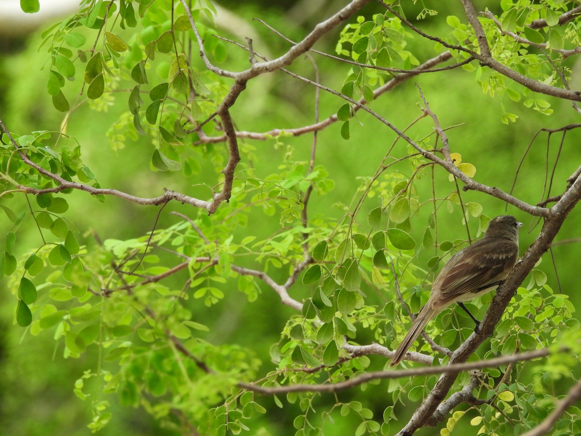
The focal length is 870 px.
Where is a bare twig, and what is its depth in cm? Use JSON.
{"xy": [398, 374], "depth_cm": 66.4}
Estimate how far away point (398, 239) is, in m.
0.928
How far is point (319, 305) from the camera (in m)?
0.920
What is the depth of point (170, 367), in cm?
72.0
